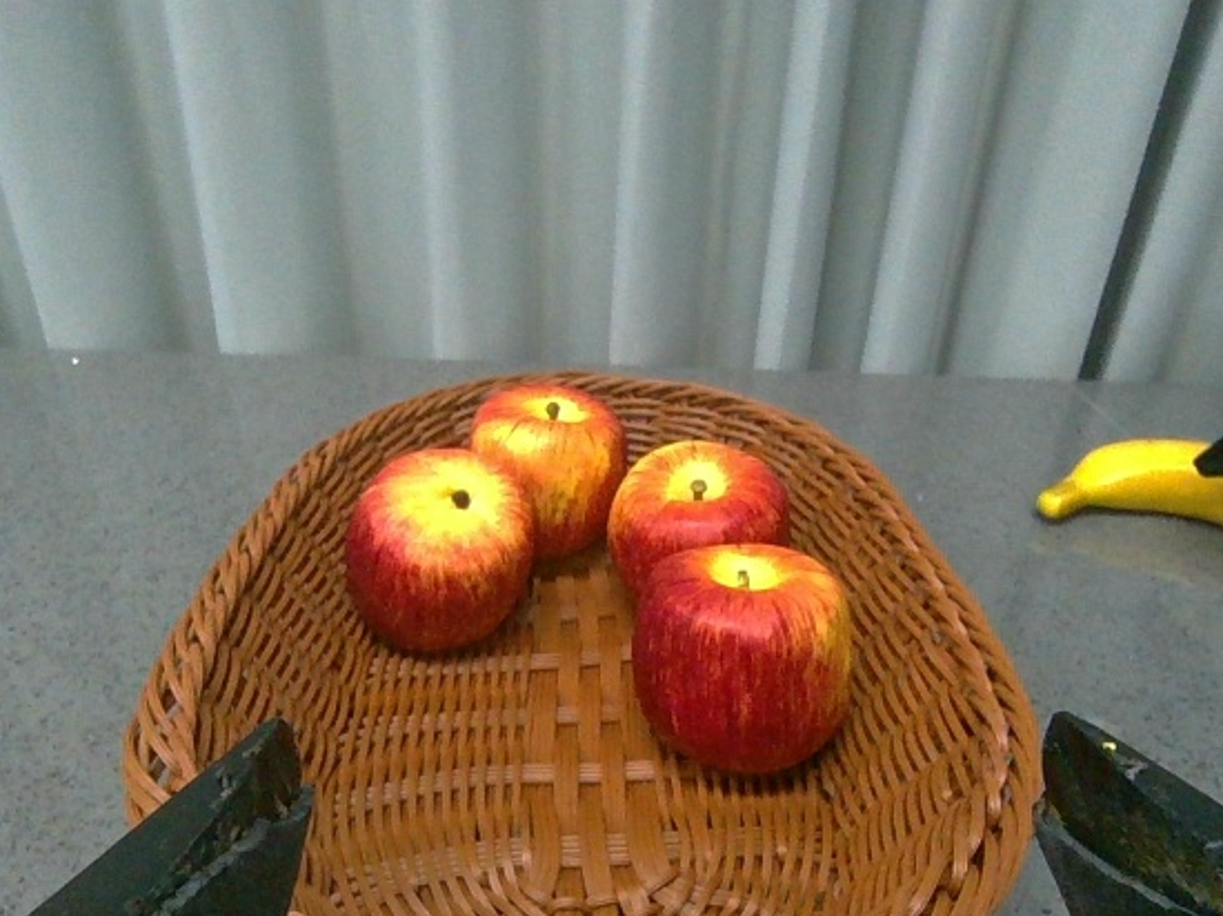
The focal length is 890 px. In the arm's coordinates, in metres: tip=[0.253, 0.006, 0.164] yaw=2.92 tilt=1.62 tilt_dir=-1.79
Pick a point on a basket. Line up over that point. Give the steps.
Basket: at (421, 883)
Spot straight below the gripper: below the picture
Gap right in the picture ≈ -0.049 m
Gap up in the picture ≈ 0.093 m
Picture right, in the arm's axes = (cos(yaw), sin(yaw)) = (cos(2.92), sin(2.92)) = (-0.976, 0.220)
Picture up, in the arm's axes = (-sin(yaw), cos(yaw)) = (-0.220, -0.976)
Move = gap right × picture right + gap up × picture up = -0.049 × (-0.976, 0.220) + 0.093 × (-0.220, -0.976) = (0.027, -0.102) m
Target = tip + move = (0.253, 0.006) + (0.027, -0.102) = (0.280, -0.096) m
Distance to move = √(0.027² + (-0.102)²) = 0.106 m
Lined up before the move (within 0.02 m)? 0.106 ≥ 0.02, so no
